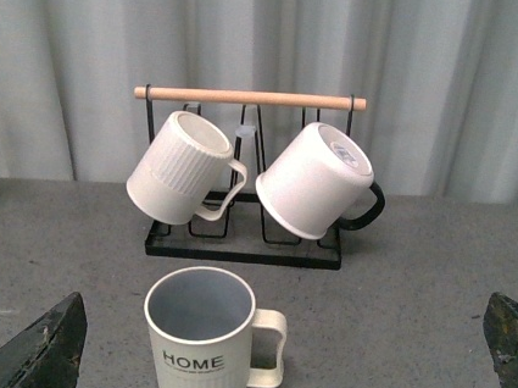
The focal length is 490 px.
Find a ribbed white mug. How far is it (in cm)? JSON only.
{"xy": [180, 170], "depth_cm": 47.8}
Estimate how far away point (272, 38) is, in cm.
61.6
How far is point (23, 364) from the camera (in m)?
0.076
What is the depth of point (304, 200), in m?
0.470
